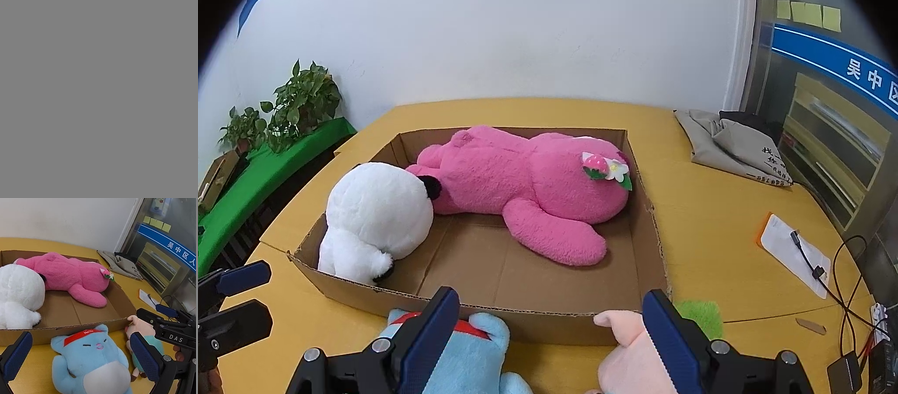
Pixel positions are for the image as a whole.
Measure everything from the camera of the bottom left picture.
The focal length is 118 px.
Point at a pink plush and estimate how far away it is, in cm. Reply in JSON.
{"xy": [71, 279], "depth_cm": 37.2}
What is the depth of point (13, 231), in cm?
66.6
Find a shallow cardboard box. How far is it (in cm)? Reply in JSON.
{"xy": [52, 334], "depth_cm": 22.7}
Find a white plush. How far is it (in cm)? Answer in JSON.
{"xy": [13, 296], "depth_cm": 20.6}
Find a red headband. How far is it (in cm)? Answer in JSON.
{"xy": [81, 335], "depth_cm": 22.2}
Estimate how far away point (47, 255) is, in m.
0.358
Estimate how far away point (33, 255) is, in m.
0.423
